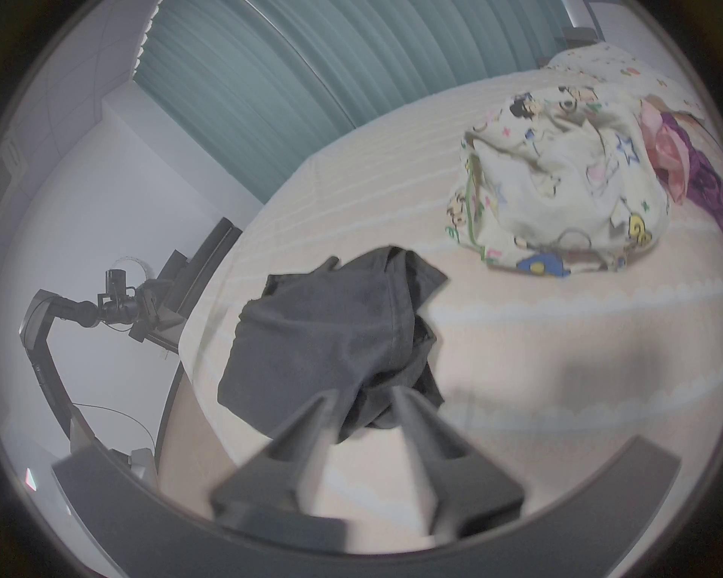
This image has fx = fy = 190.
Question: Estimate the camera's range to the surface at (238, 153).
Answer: 1604 millimetres.

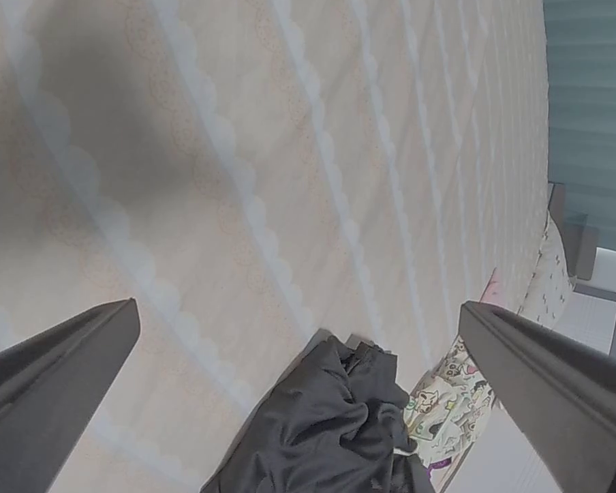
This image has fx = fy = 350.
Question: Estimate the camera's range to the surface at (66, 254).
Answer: 149 millimetres.

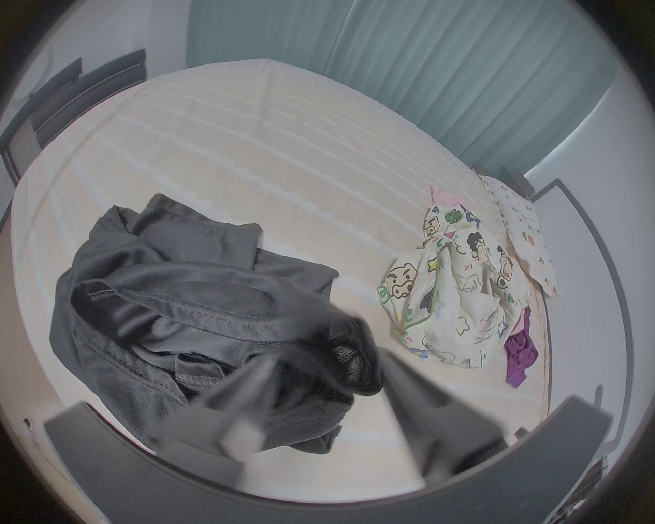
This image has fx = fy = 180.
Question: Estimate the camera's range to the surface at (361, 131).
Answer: 418 millimetres.

